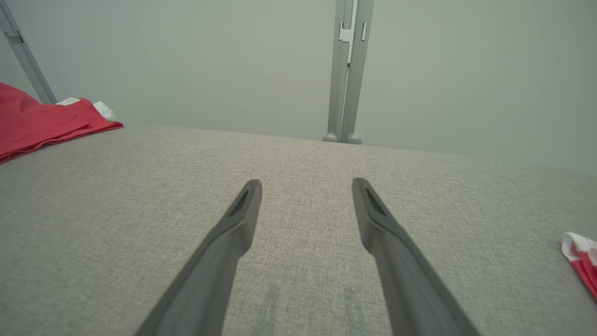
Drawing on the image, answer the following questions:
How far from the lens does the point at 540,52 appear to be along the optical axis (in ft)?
1.463

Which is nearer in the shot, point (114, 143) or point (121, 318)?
point (121, 318)

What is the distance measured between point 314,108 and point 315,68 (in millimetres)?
99

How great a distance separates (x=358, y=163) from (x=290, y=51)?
389mm

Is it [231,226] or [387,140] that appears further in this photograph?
[387,140]

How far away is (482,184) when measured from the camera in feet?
0.813

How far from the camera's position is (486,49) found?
1.531ft

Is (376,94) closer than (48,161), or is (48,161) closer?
(48,161)

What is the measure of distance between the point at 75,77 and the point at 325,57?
801 millimetres

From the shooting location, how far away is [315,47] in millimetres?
529

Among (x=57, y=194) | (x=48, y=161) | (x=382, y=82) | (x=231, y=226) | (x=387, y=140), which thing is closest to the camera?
(x=231, y=226)

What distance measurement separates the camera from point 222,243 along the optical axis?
0.246ft

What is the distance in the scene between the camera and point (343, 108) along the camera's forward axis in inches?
23.66

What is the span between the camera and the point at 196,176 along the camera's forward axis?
246 mm

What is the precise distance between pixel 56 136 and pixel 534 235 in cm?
57.9

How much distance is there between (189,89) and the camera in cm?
65.1

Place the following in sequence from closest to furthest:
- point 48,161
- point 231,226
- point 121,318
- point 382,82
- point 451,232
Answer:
point 231,226 < point 121,318 < point 451,232 < point 48,161 < point 382,82

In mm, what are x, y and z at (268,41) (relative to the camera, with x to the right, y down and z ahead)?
(-70, -299, 542)

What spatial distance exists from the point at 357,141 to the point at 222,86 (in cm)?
40.2

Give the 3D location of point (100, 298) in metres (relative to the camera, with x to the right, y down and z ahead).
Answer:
(-0.125, 0.083, 0.139)

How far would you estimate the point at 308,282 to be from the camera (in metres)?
0.151

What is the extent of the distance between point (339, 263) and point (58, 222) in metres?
0.240

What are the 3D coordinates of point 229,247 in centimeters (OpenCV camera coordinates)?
(-2.3, 2.7, 7.6)
